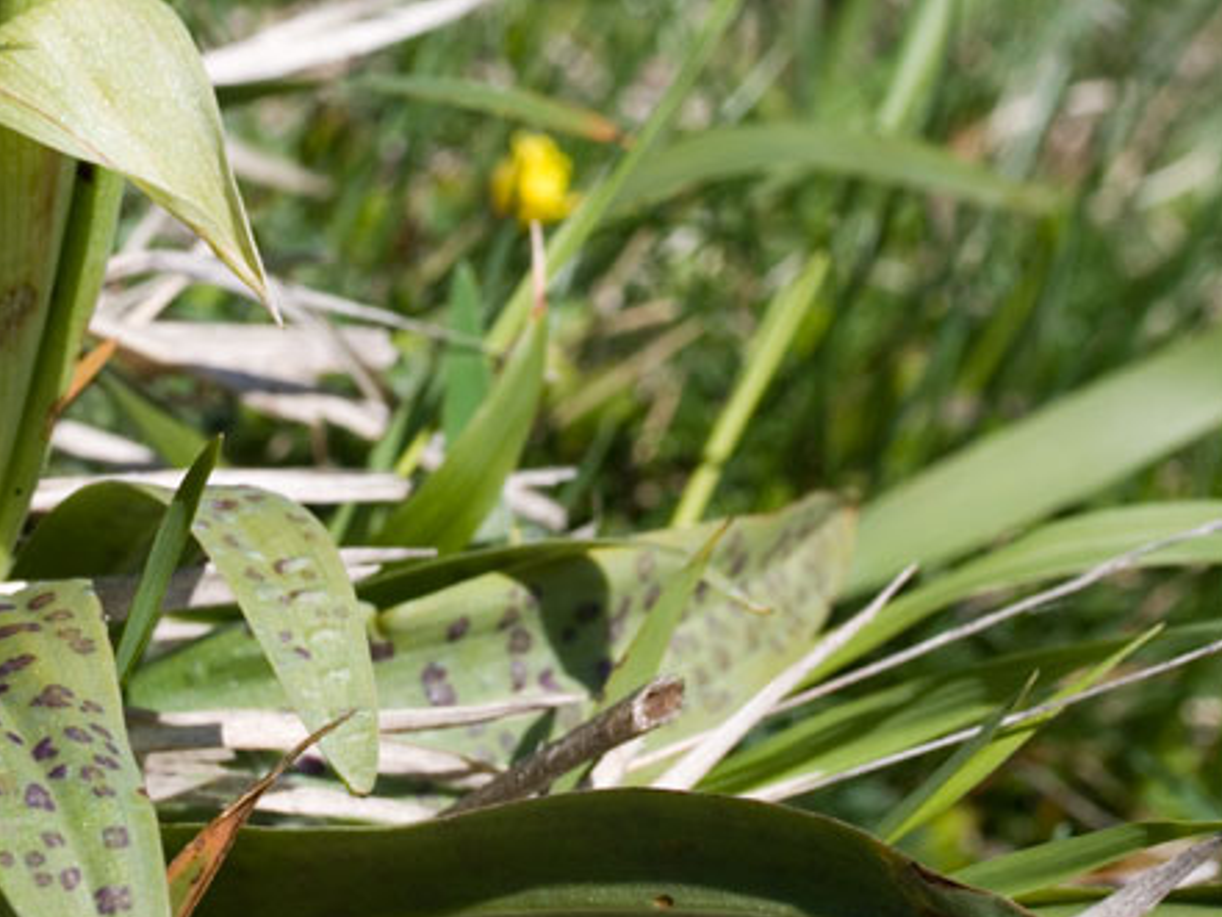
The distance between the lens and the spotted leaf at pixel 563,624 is 12.3 in.
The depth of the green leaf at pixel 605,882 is 10.1 in.
